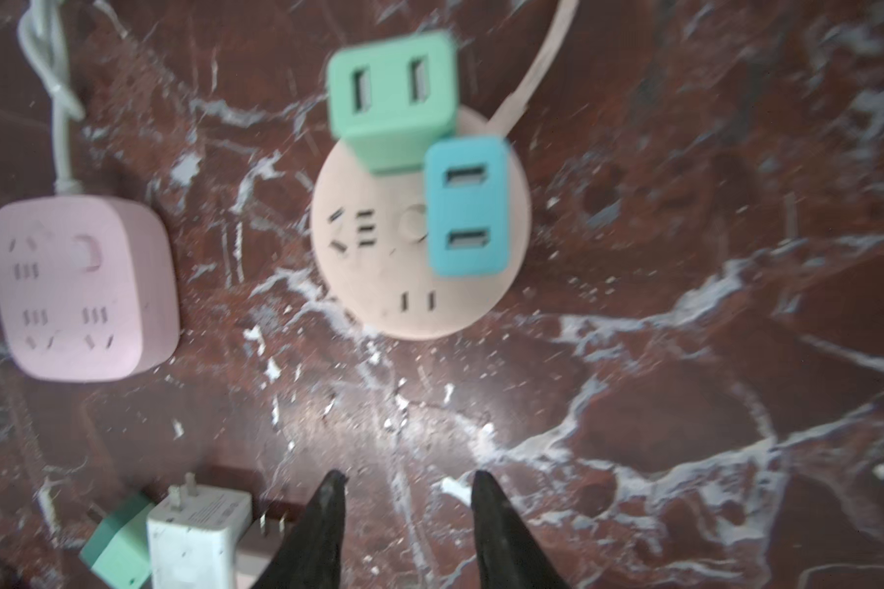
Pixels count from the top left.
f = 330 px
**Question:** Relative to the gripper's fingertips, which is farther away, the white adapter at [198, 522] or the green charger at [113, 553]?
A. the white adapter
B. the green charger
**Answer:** B

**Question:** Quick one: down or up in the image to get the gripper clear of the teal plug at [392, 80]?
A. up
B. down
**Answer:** B

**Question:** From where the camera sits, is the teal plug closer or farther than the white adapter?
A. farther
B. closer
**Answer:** B

